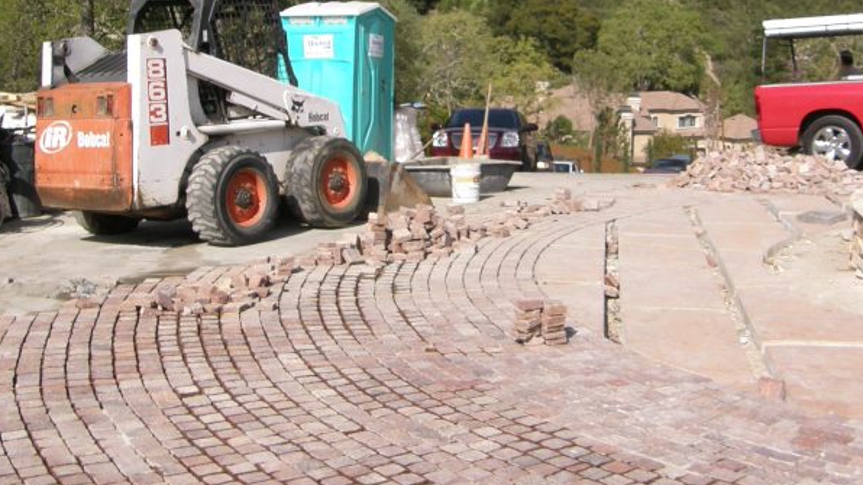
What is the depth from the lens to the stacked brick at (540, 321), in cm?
680.9
